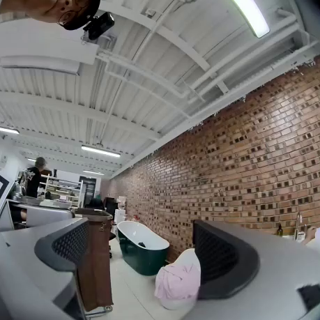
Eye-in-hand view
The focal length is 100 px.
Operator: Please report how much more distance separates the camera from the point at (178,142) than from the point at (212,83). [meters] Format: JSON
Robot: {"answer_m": 0.86}
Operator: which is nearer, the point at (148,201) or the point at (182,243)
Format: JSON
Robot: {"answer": "point at (182,243)"}
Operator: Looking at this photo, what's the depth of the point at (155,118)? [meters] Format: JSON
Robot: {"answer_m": 2.26}
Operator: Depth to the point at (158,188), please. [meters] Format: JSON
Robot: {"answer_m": 2.24}
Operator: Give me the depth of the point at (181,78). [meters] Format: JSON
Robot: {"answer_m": 1.43}
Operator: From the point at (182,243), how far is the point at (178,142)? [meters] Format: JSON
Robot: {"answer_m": 1.79}
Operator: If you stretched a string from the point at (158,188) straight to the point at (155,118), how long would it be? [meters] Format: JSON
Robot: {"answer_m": 1.55}
